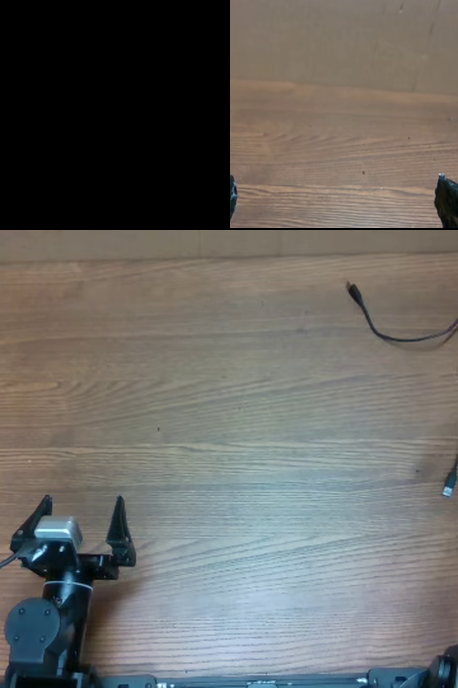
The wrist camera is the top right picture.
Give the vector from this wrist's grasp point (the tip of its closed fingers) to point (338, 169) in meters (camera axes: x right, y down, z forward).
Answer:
(-0.006, 0.056, 0.236)

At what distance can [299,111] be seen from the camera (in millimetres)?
473

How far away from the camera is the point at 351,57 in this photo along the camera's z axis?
592 millimetres

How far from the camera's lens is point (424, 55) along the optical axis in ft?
1.991

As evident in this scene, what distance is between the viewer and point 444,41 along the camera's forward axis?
0.591 m

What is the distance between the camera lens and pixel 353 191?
0.978 feet

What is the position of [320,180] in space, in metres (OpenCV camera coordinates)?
(-0.035, 0.100, 0.308)

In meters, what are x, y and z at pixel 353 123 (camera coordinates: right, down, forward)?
(0.020, 0.022, 0.455)

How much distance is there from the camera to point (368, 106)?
1.746ft

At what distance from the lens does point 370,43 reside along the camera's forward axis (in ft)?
1.895

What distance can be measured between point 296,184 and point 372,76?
0.422m

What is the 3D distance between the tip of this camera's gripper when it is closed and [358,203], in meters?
0.209

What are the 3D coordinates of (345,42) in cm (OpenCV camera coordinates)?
(0.4, -19.7, 57.1)

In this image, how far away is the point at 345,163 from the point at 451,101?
0.449 metres

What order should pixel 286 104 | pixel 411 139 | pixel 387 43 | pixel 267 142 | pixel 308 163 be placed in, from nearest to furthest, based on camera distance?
1. pixel 308 163
2. pixel 267 142
3. pixel 411 139
4. pixel 286 104
5. pixel 387 43

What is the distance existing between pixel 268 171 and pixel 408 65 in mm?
494

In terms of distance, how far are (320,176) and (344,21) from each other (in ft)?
1.351

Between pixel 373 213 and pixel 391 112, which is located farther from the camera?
pixel 391 112

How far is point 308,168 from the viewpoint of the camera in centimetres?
32.6

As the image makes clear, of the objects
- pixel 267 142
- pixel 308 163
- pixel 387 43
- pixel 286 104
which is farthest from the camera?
pixel 387 43

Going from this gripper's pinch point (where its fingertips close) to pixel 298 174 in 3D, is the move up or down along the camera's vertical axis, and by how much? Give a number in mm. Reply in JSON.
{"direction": "down", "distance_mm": 59}

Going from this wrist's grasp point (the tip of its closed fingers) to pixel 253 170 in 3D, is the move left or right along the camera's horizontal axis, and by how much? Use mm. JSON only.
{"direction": "left", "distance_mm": 134}

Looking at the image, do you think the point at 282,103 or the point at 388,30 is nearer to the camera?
the point at 282,103

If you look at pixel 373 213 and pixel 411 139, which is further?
pixel 411 139

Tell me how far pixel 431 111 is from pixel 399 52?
0.192m

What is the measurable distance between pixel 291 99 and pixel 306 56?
14.1cm

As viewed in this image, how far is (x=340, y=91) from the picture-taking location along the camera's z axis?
0.595 m
